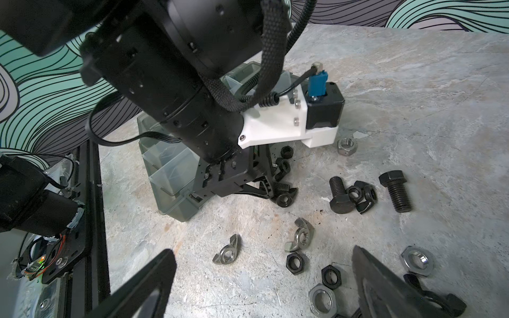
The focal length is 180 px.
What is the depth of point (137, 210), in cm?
31.6
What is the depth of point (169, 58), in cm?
11.1
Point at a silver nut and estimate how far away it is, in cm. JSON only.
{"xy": [417, 262], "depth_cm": 16.2}
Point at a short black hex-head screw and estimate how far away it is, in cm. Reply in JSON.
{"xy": [391, 179], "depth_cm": 19.7}
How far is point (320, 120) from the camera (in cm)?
15.3
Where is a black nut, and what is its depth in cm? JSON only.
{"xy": [333, 283], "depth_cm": 17.7}
